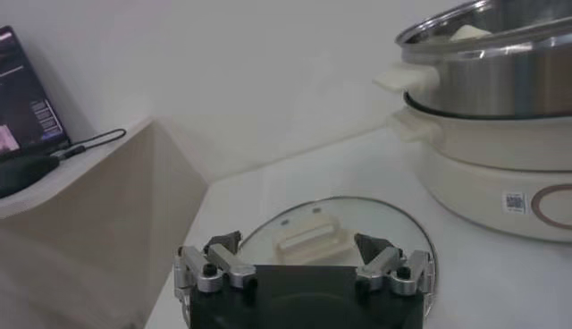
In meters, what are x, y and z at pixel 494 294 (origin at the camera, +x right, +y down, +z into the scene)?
(0.198, 0.123, 0.278)

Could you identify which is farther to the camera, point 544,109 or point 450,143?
point 450,143

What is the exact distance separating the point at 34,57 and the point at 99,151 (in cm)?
30.9

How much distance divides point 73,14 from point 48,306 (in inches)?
34.80

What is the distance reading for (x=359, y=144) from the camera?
0.63 meters

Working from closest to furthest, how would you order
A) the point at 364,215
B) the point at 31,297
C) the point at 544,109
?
1. the point at 544,109
2. the point at 364,215
3. the point at 31,297

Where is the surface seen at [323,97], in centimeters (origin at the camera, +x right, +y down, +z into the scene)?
(7.8, -14.9, 64.4)

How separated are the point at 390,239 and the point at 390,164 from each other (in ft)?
0.61

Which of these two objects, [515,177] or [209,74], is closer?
[515,177]

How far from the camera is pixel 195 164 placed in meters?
0.72

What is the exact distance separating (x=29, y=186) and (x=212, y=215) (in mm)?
284

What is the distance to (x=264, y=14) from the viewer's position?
22.58 inches

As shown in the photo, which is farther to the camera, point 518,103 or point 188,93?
point 188,93

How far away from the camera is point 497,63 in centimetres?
24.2

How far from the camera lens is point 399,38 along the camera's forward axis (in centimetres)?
36.9

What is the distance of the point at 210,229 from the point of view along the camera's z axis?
0.54m

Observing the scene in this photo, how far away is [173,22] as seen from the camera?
22.91 inches

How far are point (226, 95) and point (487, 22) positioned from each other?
478 mm

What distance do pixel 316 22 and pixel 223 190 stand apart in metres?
0.40

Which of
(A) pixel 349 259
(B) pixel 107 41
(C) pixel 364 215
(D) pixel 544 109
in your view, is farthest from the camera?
(B) pixel 107 41

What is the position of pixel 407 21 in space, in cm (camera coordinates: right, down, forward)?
(23.6, -28.2, 57.2)

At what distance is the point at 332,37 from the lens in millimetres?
589

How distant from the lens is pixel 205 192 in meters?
0.75
